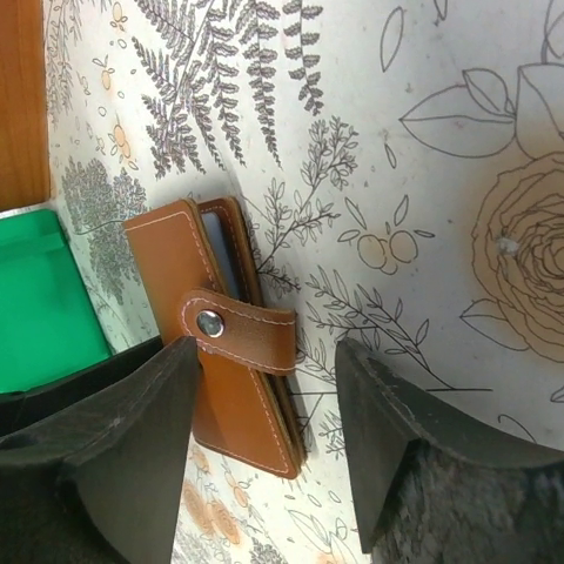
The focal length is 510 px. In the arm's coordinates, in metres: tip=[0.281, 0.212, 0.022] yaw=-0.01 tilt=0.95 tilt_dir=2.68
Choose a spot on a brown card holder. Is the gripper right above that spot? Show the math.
Brown card holder: at (246, 416)
Spot straight below the gripper: (286, 341)
Offset right in the picture ≈ -0.020 m
Offset up in the picture ≈ -0.043 m
Picture right, in the arm's axes = (cos(yaw), sin(yaw)) = (cos(-0.01), sin(-0.01)) = (1.000, -0.010)
Picture up, in the arm's axes = (-sin(yaw), cos(yaw)) = (0.010, 1.000)
Move = offset right × picture right + offset up × picture up = -0.020 × (1.000, -0.010) + (-0.043) × (0.010, 1.000) = (-0.020, -0.043) m
Target = tip + move = (0.281, 0.212) + (-0.020, -0.043) = (0.261, 0.169) m
Length of the move = √((-0.020)² + (-0.043)²) = 0.047 m
Lined up (within 0.02 m)? 0.047 ≥ 0.02, so no
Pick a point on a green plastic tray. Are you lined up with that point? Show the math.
Green plastic tray: at (4, 263)
Spot straight below the gripper: (286, 341)
Offset right in the picture ≈ -0.240 m
Offset up in the picture ≈ -0.055 m, ignoring height (the point only appears above the landing spot because of the viewpoint)
Picture right, in the arm's axes = (cos(yaw), sin(yaw)) = (cos(-0.01), sin(-0.01)) = (1.000, -0.010)
Picture up, in the arm's axes = (-sin(yaw), cos(yaw)) = (0.010, 1.000)
Move = offset right × picture right + offset up × picture up = -0.240 × (1.000, -0.010) + (-0.055) × (0.010, 1.000) = (-0.241, -0.053) m
Target = tip + move = (0.281, 0.212) + (-0.241, -0.053) = (0.040, 0.159) m
Length of the move = √((-0.241)² + (-0.053)²) = 0.247 m
Lined up (within 0.02 m)? 0.247 ≥ 0.02, so no
